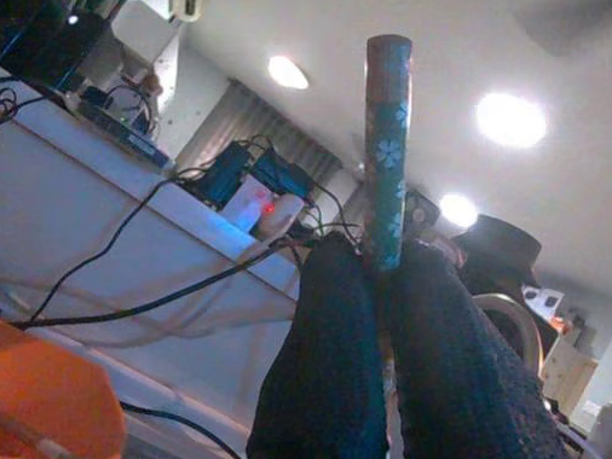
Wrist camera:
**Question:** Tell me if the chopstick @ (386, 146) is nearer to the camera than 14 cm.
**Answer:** Yes.

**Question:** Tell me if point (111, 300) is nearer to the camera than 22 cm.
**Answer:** No.

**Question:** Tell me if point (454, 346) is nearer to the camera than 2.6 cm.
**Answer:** No.

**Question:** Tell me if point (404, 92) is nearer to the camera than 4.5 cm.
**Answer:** No.

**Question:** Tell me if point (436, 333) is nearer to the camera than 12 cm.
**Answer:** Yes.

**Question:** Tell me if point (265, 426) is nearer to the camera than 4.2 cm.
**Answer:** No.

